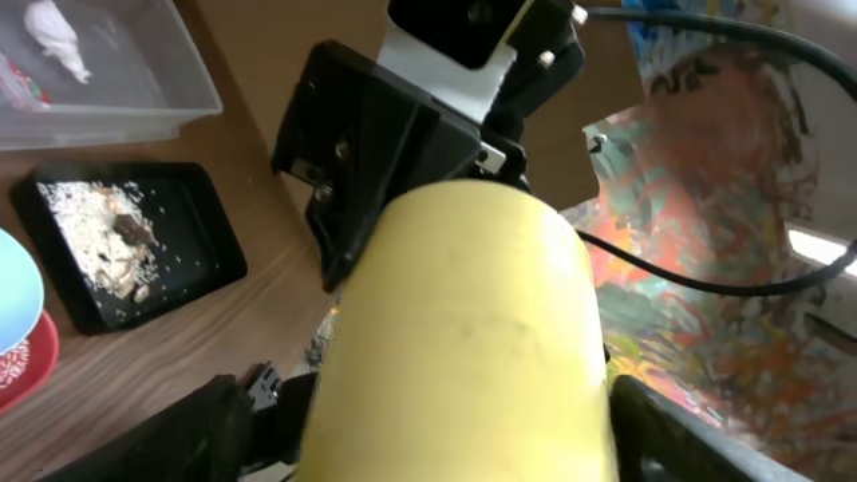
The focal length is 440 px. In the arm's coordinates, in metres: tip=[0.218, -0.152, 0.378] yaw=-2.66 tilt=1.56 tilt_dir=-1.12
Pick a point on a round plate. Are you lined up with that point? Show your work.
Round plate: at (22, 288)
Going straight down, the gripper lands at: (424, 395)
Gap right in the picture ≈ -0.020 m
Gap up in the picture ≈ 0.228 m
Picture right, in the arm's axes = (cos(yaw), sin(yaw)) = (cos(-2.66), sin(-2.66)) = (-0.886, -0.463)
Picture up, in the arm's axes = (-sin(yaw), cos(yaw)) = (0.463, -0.886)
Move = gap right × picture right + gap up × picture up = -0.020 × (-0.886, -0.463) + 0.228 × (0.463, -0.886) = (0.123, -0.193) m
Target = tip + move = (0.218, -0.152) + (0.123, -0.193) = (0.341, -0.345) m
Distance to move = √(0.123² + (-0.193)²) = 0.229 m
Lined up (within 0.02 m)? 0.229 ≥ 0.02, so no
